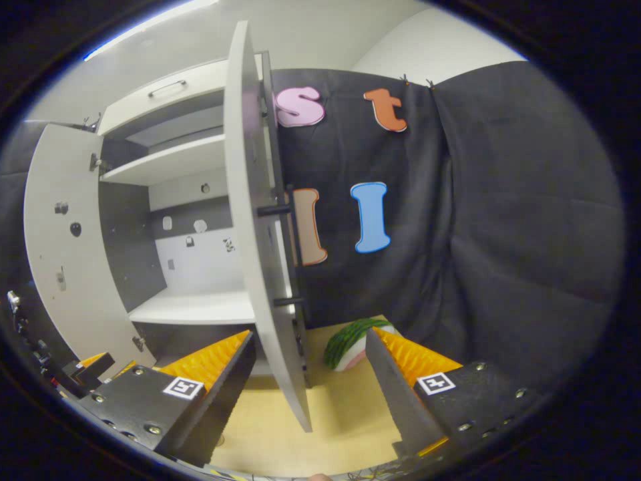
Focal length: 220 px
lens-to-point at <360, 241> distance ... 808 mm
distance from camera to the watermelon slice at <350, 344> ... 618 mm
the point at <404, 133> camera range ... 758 mm
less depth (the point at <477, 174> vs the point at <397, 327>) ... the point at <477, 174>
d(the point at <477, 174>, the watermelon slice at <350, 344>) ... 871 mm
